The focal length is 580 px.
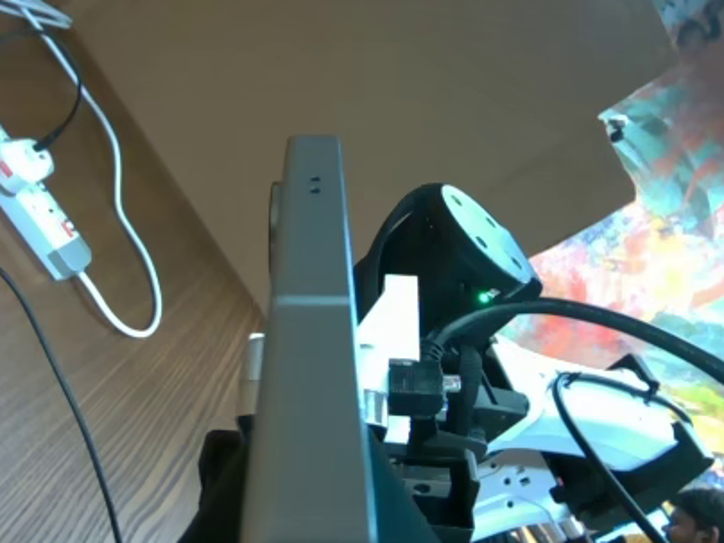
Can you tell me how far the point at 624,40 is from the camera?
0.901 m

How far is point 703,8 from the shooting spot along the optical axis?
2230mm

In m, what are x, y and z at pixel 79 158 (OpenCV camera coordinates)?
(-0.380, -0.152, 0.744)

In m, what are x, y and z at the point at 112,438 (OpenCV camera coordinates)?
(-0.248, 0.166, 0.560)

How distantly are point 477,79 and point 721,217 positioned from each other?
1974 mm

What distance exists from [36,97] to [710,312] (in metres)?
2.618

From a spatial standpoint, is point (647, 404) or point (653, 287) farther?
point (653, 287)

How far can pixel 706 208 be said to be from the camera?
2440 millimetres

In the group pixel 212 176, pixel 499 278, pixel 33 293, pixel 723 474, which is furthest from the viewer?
pixel 723 474

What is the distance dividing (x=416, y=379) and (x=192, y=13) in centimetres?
91.3

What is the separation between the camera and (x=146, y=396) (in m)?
0.637

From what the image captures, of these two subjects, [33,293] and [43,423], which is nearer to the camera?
[43,423]

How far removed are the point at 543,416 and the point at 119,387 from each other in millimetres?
441

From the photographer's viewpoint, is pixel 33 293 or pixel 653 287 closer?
pixel 33 293

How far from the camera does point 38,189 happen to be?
591 millimetres

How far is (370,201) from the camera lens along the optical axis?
39.07 inches

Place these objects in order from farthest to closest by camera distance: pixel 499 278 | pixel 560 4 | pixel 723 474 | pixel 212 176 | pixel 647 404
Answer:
pixel 723 474 → pixel 212 176 → pixel 560 4 → pixel 647 404 → pixel 499 278

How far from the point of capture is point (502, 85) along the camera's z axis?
0.923 metres

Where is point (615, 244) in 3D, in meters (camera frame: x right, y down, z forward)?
(1.037, -0.113, 2.488)

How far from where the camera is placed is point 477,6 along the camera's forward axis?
88.5cm

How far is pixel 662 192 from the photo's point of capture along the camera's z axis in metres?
2.438

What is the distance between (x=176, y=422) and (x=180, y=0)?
660mm

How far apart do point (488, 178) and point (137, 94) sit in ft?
1.990
